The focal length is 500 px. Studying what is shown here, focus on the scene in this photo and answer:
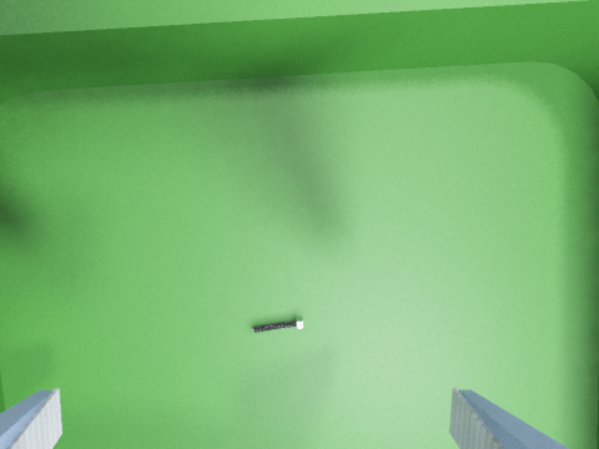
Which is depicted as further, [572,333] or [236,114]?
[572,333]

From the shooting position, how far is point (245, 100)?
184 millimetres

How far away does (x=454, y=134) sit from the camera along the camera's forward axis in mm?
192

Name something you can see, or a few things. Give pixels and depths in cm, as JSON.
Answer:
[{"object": "bolt", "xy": [280, 326], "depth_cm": 19.2}, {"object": "bin", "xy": [260, 203], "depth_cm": 18.9}]

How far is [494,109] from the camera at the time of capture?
192 mm

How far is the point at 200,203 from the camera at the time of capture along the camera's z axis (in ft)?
0.615

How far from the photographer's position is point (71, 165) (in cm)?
18.2

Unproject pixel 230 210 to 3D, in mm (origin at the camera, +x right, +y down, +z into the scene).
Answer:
(-27, -6, 189)

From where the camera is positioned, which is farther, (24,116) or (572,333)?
(572,333)

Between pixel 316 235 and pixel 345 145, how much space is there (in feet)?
0.117

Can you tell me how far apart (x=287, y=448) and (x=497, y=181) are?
134mm

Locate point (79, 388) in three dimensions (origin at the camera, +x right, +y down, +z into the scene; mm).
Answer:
(-88, 65, 192)

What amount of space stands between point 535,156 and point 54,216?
0.185 meters

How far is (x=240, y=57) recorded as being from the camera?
14.7 cm

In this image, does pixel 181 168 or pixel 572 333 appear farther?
pixel 572 333

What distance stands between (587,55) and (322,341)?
13.8cm

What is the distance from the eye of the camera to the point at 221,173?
187mm

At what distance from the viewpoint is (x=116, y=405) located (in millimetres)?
195
